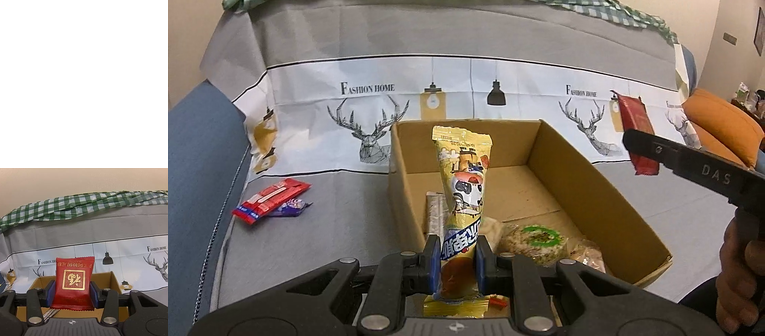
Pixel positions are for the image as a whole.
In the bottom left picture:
### Which is the more faraway one, the red packet located at column 74, row 280 or the cardboard box located at column 115, row 281? Reply in plain English.
Checking the red packet located at column 74, row 280 against the cardboard box located at column 115, row 281, the farther from the camera turns out to be the cardboard box.

### From the camera, how far is the spot at pixel column 159, row 242? (Unit: millimeters) Reply in plain English.
The estimated depth of the spot at pixel column 159, row 242 from the camera is 623 millimetres.

### the camera and the spot at pixel column 9, row 222 less than 370 millimetres apart?
no

### Tell me how far into the scene the spot at pixel column 11, row 202 sits, measured from the camera. (Unit: millimeters) Reply in plain English.
Looking through the camera, the spot at pixel column 11, row 202 is about 791 millimetres away.

### Tell me by how much the spot at pixel column 111, row 256 is farther from the camera than the spot at pixel column 86, row 273. (Unit: millimeters) Reply in plain English.
With the spot at pixel column 86, row 273 set to zero depth, the spot at pixel column 111, row 256 sits at 501 millimetres.

### Can you tell me whether the spot at pixel column 6, row 219 or the spot at pixel column 65, row 184 is closer to the camera? Reply in plain English.
In the comparison between the spot at pixel column 6, row 219 and the spot at pixel column 65, row 184, the closer to the camera is the spot at pixel column 6, row 219.

